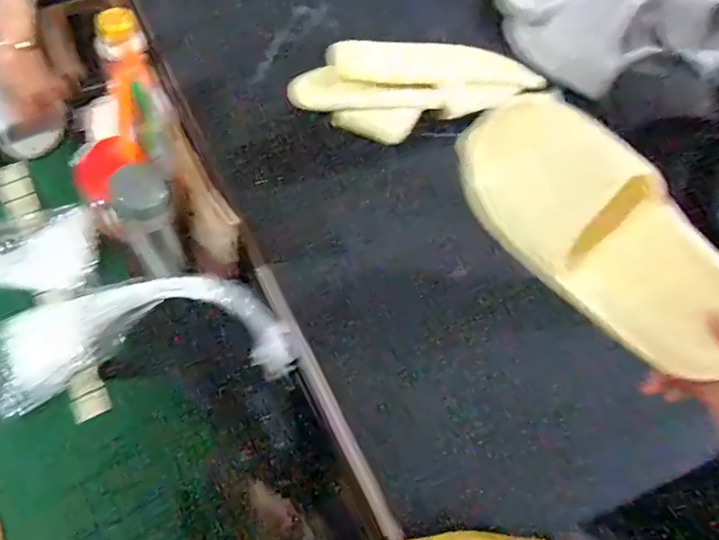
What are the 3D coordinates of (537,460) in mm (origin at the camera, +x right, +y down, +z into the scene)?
(151, 168, 533)

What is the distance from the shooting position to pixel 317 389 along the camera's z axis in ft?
1.996

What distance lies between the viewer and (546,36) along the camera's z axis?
0.790 metres

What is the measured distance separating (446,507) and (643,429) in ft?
0.629

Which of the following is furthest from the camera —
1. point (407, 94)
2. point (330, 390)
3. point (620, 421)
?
point (407, 94)

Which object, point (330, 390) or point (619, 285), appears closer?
point (619, 285)

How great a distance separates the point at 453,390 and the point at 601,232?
217 mm

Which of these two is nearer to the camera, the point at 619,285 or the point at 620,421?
the point at 619,285

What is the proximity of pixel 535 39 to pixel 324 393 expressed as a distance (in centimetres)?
55.8

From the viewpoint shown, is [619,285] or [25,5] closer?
[619,285]

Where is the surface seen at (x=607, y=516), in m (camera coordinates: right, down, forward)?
(0.192, 0.197, 0.495)

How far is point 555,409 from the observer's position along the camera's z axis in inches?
20.70

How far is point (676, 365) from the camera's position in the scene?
44.6 centimetres

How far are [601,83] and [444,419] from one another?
0.491 metres

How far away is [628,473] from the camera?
489 millimetres

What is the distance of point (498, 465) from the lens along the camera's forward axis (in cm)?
55.0

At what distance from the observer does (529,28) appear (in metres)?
0.797

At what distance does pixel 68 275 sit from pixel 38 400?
8.35 inches

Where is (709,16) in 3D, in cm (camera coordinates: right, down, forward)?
(45.3, -34.0, 81.7)

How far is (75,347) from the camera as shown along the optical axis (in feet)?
2.187

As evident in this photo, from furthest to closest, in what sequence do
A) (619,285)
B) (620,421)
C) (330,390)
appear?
(330,390)
(620,421)
(619,285)

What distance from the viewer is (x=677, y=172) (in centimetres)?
74.5

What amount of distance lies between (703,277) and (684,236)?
3.0cm
